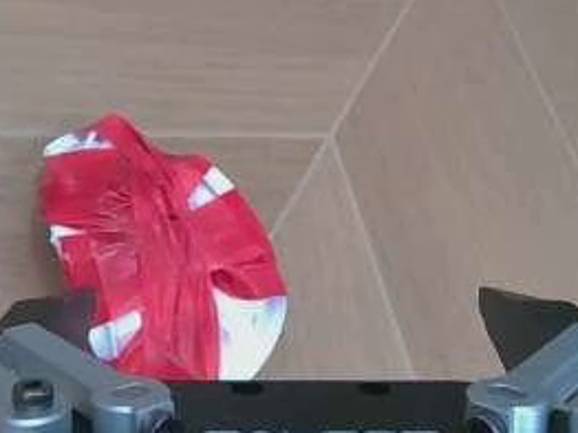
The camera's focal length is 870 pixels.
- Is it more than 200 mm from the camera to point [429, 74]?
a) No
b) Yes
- b) Yes
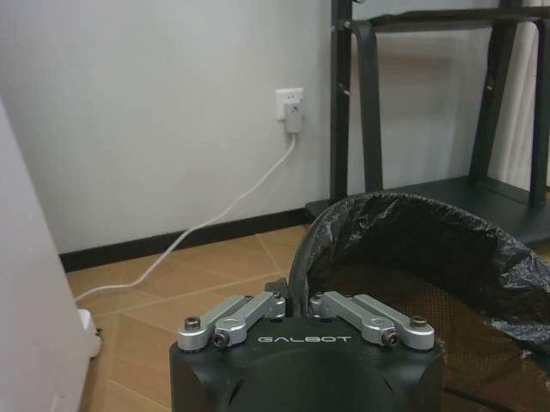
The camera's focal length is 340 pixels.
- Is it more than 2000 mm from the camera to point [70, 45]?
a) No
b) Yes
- a) No
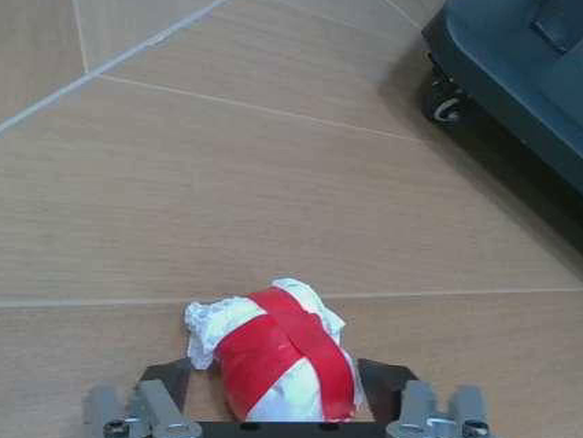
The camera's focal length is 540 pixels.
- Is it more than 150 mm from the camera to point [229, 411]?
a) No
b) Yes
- b) Yes
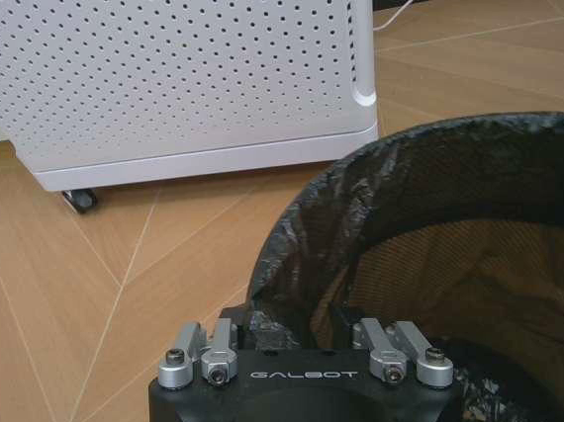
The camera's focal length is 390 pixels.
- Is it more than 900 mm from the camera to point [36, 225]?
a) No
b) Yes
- a) No
